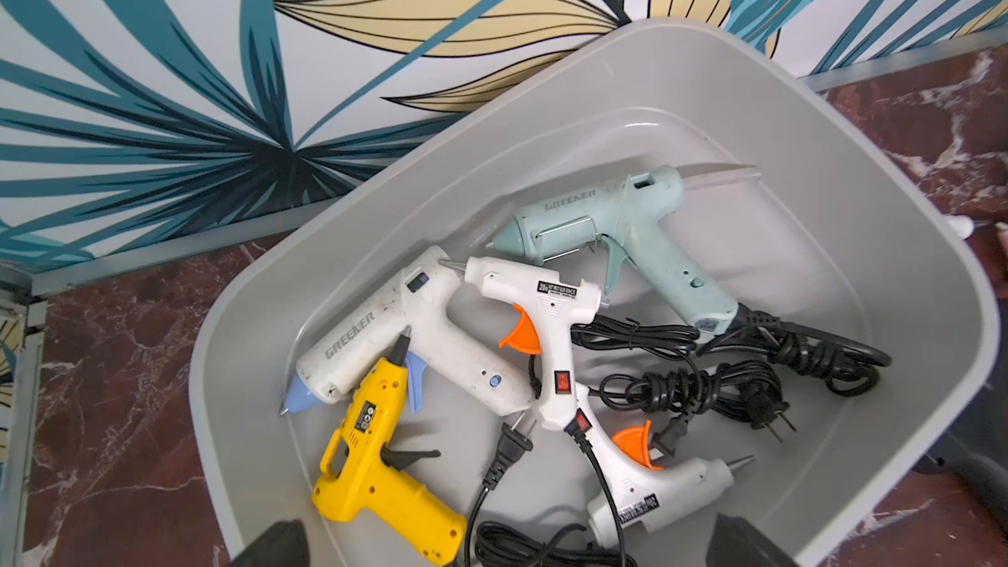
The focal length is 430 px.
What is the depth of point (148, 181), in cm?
35.5
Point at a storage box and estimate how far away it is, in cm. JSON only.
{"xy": [854, 181], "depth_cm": 30.5}
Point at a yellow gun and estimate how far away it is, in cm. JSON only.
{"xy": [375, 464], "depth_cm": 29.8}
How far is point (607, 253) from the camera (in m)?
0.335
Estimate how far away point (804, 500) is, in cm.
25.4
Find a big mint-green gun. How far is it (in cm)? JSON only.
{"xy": [624, 226], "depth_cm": 33.3}
